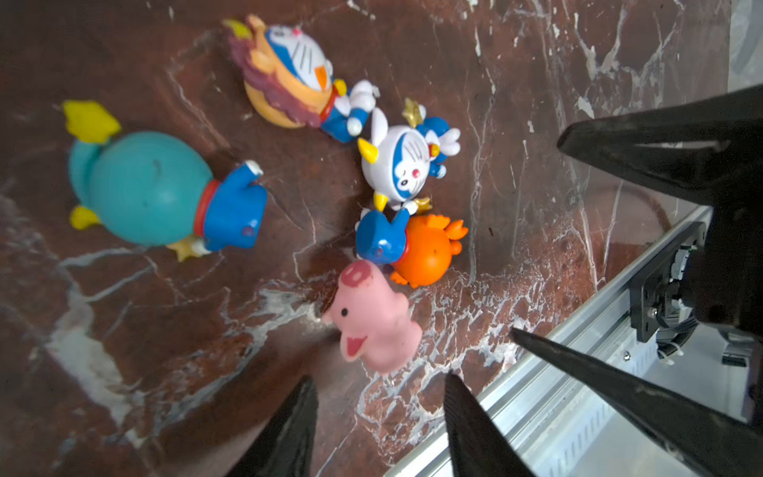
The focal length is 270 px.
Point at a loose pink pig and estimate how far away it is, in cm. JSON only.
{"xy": [372, 322], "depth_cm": 9.9}
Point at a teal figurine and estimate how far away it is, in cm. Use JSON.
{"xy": [148, 189], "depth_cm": 6.9}
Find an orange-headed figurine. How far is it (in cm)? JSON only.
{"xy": [425, 252], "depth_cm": 11.4}
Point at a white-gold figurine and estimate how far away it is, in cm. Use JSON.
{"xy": [399, 165], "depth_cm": 10.3}
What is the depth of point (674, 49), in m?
0.286
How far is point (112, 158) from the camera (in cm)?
6.6
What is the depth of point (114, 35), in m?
0.082
